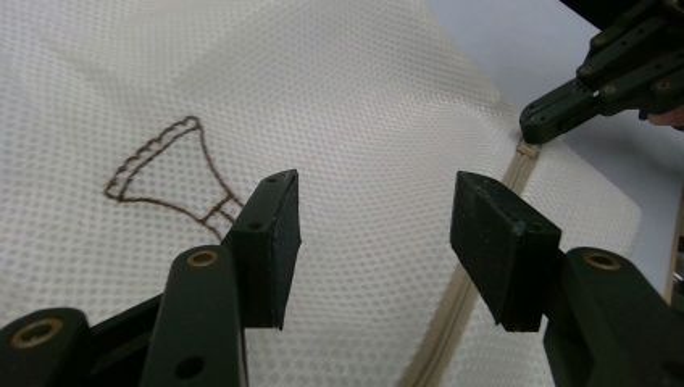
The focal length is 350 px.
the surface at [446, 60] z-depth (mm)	226
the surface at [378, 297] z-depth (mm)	160
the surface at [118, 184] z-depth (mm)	154
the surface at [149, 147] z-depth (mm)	166
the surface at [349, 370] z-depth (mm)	140
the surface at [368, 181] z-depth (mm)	190
